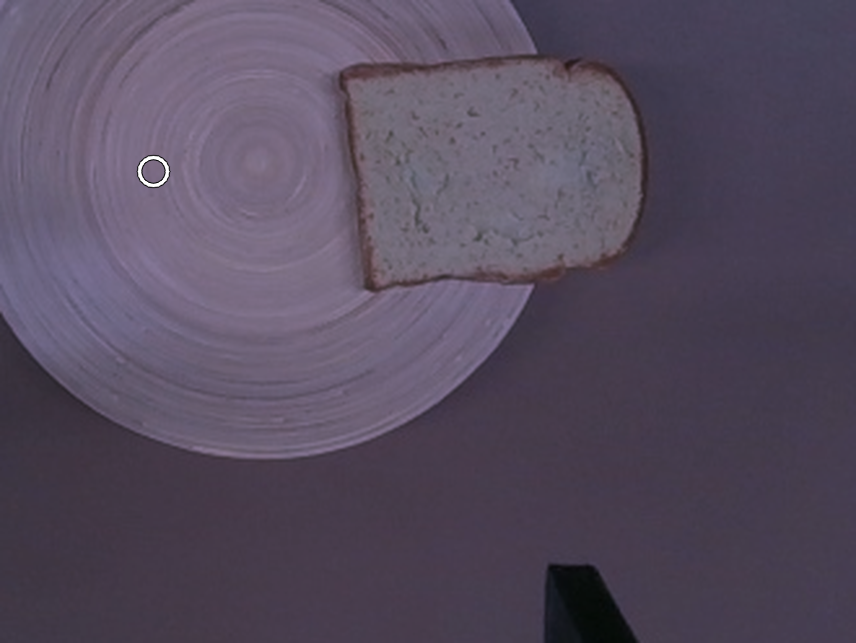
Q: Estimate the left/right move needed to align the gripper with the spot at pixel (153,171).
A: Around 76 mm left.
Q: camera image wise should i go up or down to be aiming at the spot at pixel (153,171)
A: Camera frame says up.
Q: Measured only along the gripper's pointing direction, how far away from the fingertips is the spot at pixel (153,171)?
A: Looks like 374 mm.
